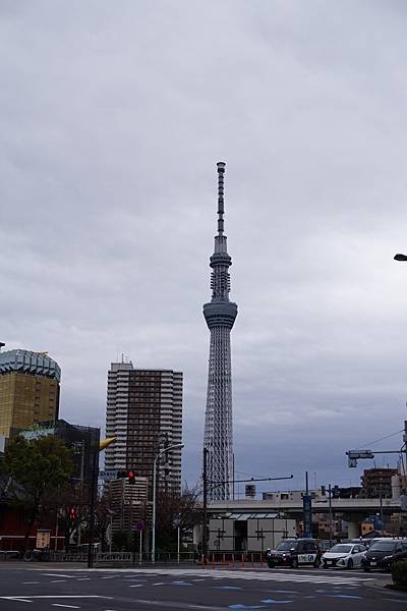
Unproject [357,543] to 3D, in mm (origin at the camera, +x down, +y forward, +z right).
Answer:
(13490, 43844, 8753)

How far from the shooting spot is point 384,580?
97.4 feet

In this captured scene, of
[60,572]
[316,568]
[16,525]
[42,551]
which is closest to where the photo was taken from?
[60,572]

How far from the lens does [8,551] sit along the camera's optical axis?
58.5 meters

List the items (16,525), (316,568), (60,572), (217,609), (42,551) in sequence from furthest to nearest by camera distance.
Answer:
(16,525), (42,551), (316,568), (60,572), (217,609)

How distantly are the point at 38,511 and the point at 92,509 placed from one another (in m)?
15.1

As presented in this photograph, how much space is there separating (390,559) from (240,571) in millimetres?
7166

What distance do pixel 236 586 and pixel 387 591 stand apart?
5000 mm

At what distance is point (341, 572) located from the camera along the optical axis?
37188mm

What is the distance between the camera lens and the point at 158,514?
72.9m

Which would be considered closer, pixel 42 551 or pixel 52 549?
pixel 42 551

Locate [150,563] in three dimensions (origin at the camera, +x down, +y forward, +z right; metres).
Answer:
(17.05, 51.03, -3.53)

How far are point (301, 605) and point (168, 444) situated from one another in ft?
126

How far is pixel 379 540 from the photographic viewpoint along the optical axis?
39.4 meters

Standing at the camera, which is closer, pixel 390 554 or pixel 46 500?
pixel 390 554

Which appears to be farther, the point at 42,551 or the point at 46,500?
the point at 46,500

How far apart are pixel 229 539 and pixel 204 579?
167 ft

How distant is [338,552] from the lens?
136 feet

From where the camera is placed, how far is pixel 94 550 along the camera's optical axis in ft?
193

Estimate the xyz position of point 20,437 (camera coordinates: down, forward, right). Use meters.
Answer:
(9.91, 58.09, -13.74)

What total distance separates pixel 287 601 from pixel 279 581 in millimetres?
8840

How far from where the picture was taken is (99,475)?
4706 cm

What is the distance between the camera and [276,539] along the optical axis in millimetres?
76562
